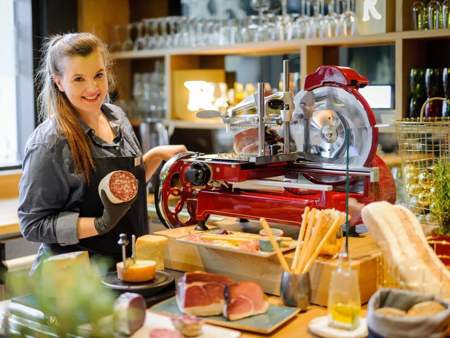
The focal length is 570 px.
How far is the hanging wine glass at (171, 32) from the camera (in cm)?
377.3
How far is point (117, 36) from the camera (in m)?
4.113
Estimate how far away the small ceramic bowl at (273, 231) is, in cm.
156.0
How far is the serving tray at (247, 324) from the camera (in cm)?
125.0
